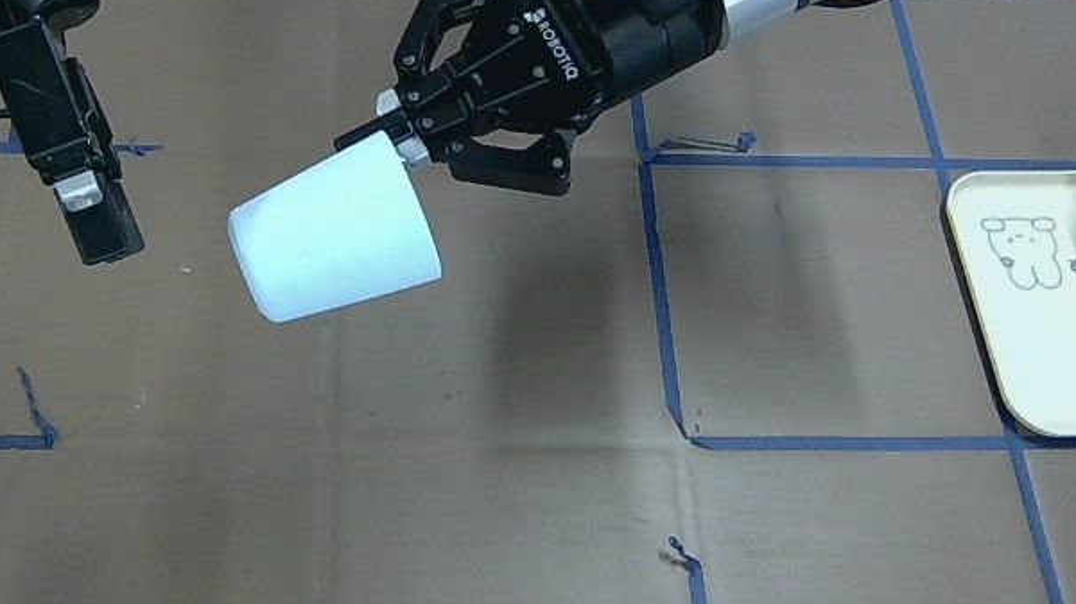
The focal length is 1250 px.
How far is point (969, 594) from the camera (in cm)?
82.5
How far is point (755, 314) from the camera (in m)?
0.918
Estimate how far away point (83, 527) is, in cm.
81.6
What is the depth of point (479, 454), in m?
0.852
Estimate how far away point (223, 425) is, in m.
0.857
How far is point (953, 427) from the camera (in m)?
0.878
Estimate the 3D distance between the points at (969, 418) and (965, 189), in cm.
19.7
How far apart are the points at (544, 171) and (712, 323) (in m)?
0.375
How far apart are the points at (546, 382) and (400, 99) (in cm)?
34.1
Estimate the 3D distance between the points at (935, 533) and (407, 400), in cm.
36.6
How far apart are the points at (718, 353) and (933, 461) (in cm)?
16.3
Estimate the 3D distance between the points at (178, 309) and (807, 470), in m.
0.457
